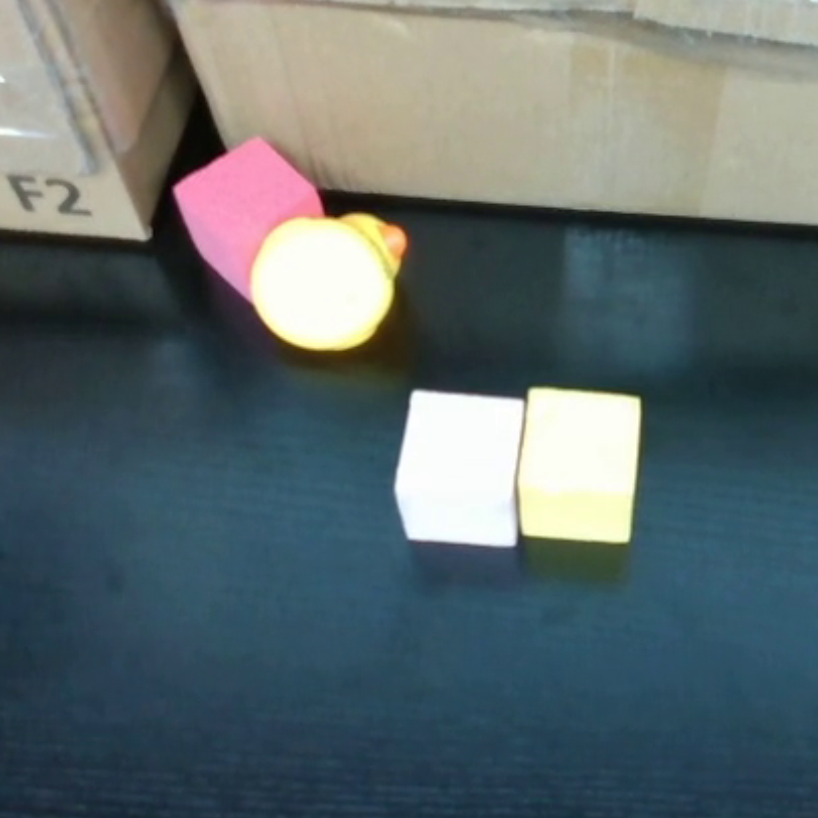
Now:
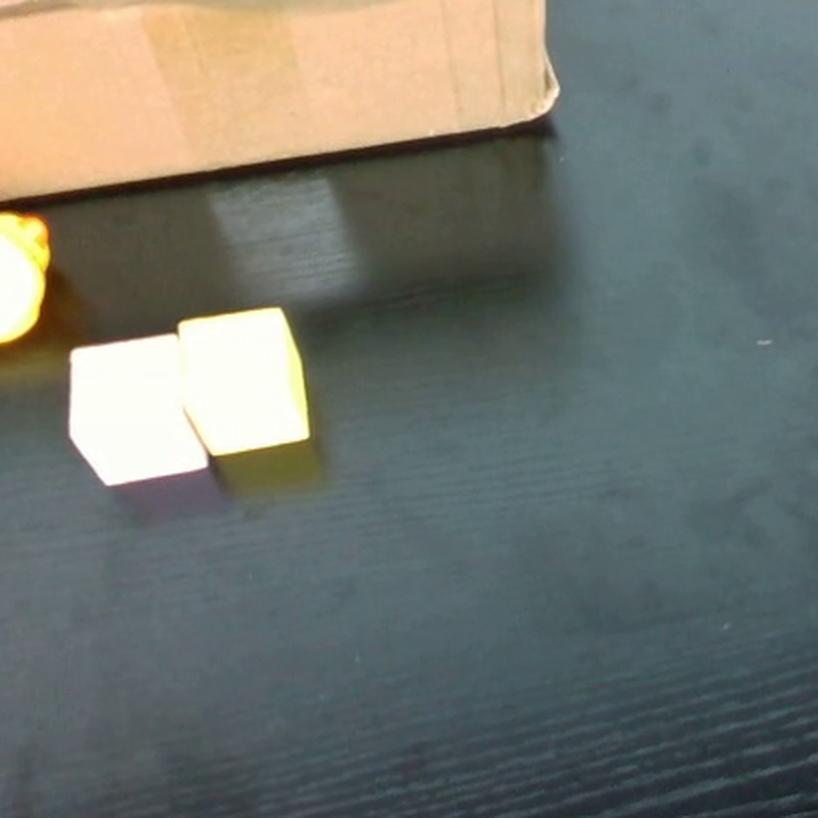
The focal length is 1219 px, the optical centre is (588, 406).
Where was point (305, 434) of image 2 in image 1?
[624, 537]
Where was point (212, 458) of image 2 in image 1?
[522, 537]
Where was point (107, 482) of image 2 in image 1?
[410, 536]
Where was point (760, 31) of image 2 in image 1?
out of view
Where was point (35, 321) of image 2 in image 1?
[370, 335]
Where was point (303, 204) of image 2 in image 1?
[664, 269]
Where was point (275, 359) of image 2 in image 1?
[621, 455]
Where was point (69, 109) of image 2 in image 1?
[462, 120]
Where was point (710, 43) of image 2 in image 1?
out of view
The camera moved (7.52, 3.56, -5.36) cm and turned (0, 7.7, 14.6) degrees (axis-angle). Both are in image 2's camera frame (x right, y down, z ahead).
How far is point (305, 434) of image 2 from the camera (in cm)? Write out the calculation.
In image 1: (624, 537)
Lens distortion: small
Corrected for the turn = (624, 537) rotated by (0, -7.7, -14.6) degrees = (494, 545)
Parallax in x = 494 - 305 = 189 px
Pixels from centre = 494 - 588 = -94 px
Depth = (focal length · move right - pixels from centre · move ahead) / parallax = (1219 · 7.52 - (-94) · (-5.36)) / 189 = (9166.88 - 503.84) / 189 = 8663.04 / 189 = 45.8 cm
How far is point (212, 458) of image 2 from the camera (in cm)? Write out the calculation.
In image 1: (522, 537)
Lens distortion: small
Corrected for the turn = (522, 537) rotated by (0, -7.7, -14.6) degrees = (393, 572)
Parallax in x = 393 - 212 = 181 px
Pixels from centre = 393 - 588 = -195 px
Depth = (focal length · move right - pixels from centre · move ahead) / parallax = (1219 · 7.52 - (-195) · (-5.36)) / 181 = (9166.88 - 1045.2) / 181 = 8121.68 / 181 = 44.9 cm
